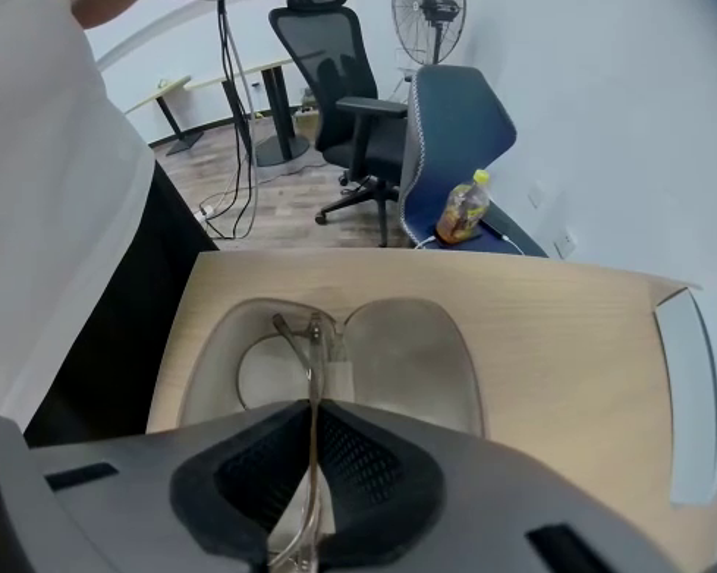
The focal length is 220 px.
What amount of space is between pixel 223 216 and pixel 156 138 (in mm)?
2210

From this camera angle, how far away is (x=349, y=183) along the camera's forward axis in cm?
139.5

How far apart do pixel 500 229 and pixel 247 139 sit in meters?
1.81

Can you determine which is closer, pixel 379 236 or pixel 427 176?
pixel 427 176

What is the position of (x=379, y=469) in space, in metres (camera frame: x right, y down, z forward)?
(0.009, 0.063, 0.064)

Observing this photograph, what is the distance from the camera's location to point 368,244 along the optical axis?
1164 mm

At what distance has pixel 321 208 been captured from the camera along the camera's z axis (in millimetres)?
1181

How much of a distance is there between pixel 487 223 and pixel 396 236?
560mm

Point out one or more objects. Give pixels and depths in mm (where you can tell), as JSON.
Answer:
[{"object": "thin clear-framed glasses", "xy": [315, 342]}, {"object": "wooden table", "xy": [553, 362]}, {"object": "open grey glasses case", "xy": [412, 356]}, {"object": "black office chair", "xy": [340, 85], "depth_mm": 722}]

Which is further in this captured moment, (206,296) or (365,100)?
(365,100)

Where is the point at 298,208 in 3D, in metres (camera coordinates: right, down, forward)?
(-0.360, -0.483, 1.282)

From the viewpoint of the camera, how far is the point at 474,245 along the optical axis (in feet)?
2.10

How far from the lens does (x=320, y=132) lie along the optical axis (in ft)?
2.52

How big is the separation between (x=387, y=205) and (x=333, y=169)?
53.5 centimetres

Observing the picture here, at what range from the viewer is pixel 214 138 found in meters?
1.75

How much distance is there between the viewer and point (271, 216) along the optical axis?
1.25m

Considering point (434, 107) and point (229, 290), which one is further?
point (434, 107)

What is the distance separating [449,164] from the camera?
0.52m
